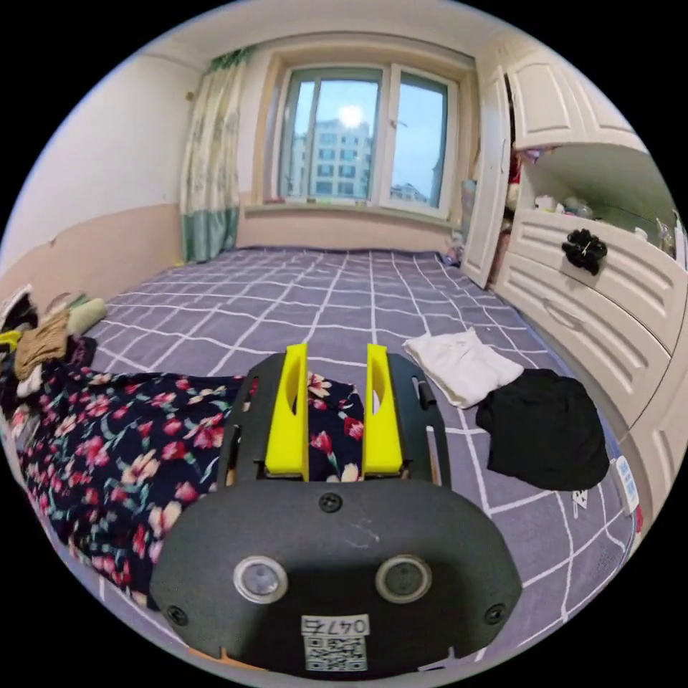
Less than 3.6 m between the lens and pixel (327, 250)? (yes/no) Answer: Yes
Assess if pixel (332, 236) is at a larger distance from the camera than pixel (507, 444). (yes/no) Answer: Yes
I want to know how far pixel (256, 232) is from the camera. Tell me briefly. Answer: 1.61 m, roughly.
